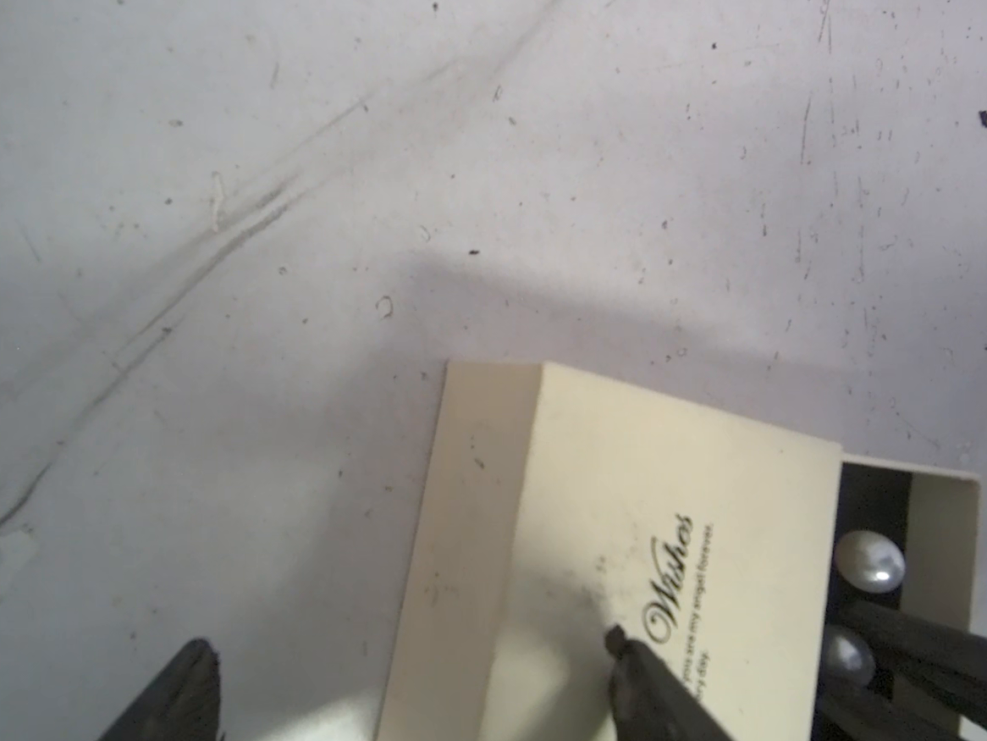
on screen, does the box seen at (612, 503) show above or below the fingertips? Above.
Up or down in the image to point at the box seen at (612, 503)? Up.
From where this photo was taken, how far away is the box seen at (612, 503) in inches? Approximately 4 inches.
